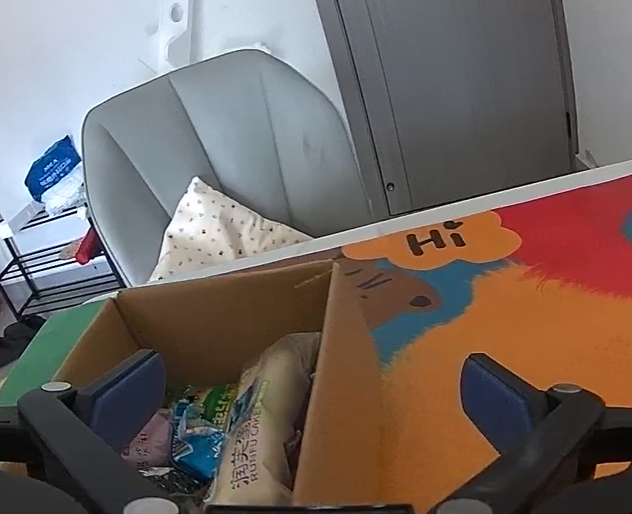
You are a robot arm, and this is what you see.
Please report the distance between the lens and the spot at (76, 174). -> 1.887m
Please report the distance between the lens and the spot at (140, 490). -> 0.062m
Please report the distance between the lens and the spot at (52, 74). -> 1.770m
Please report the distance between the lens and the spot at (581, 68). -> 1.628m
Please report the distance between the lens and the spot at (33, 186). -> 1.811m
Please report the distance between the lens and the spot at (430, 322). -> 0.384m
